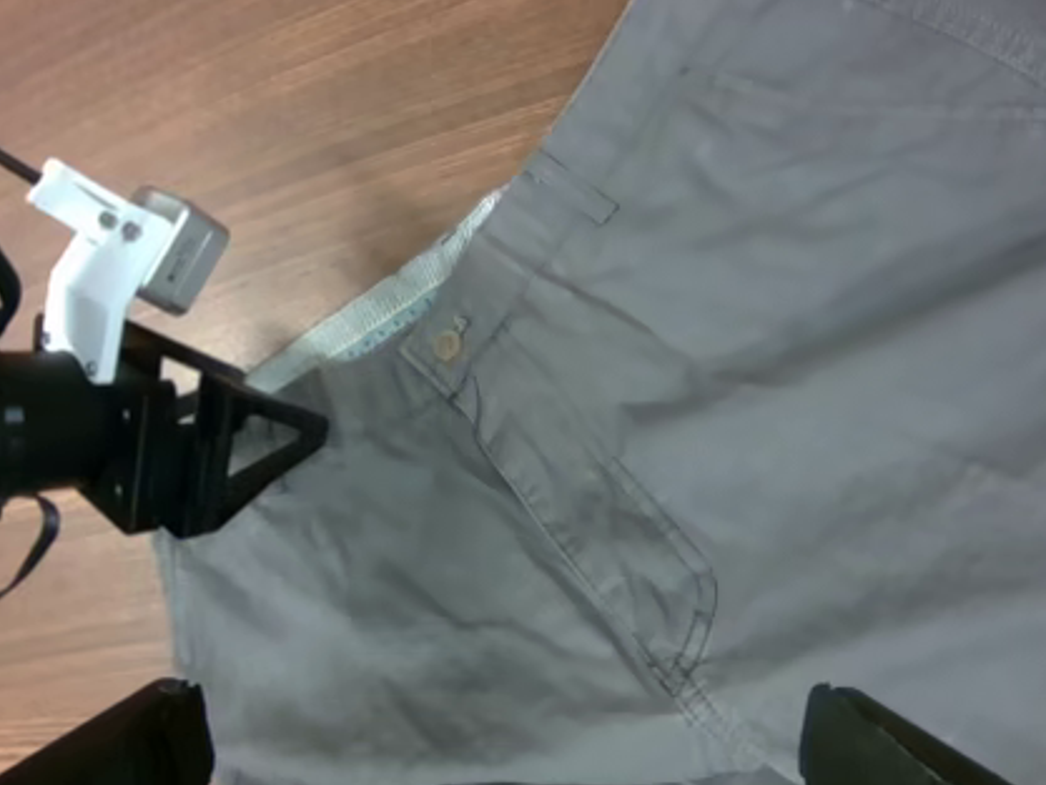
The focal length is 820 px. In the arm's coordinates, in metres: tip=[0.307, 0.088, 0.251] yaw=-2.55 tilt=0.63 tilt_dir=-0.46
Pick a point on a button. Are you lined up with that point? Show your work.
Button: at (445, 344)
Where the gripper would land if lowered vertically: (717, 573)
Offset right in the image ≈ -0.127 m
Offset up in the image ≈ 0.106 m
Image right, in the arm's axes = (cos(yaw), sin(yaw)) = (cos(-2.55), sin(-2.55)) = (-0.830, -0.558)
Image up, in the arm's axes = (-sin(yaw), cos(yaw)) = (0.558, -0.830)
Move = offset right × image right + offset up × image up = -0.127 × (-0.830, -0.558) + 0.106 × (0.558, -0.830) = (0.165, -0.017) m
Target = tip + move = (0.307, 0.088) + (0.165, -0.017) = (0.472, 0.071) m
Distance to move = √(0.165² + (-0.017)²) = 0.166 m
Lined up (within 0.02 m)? 0.166 ≥ 0.02, so no
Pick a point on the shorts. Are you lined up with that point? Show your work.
Shorts: at (889, 352)
Where the gripper would land if lowered vertically: (717, 573)
Offset right in the image ≈ 0.069 m
Offset up in the image ≈ 0.090 m
Image right, in the arm's axes = (cos(yaw), sin(yaw)) = (cos(-2.55), sin(-2.55)) = (-0.830, -0.558)
Image up, in the arm's axes = (-sin(yaw), cos(yaw)) = (0.558, -0.830)
Move = offset right × image right + offset up × image up = 0.069 × (-0.830, -0.558) + 0.090 × (0.558, -0.830) = (-0.007, -0.113) m
Target = tip + move = (0.307, 0.088) + (-0.007, -0.113) = (0.300, -0.025) m
Distance to move = √((-0.007)² + (-0.113)²) = 0.113 m
Lined up (within 0.02 m)? 0.113 ≥ 0.02, so no
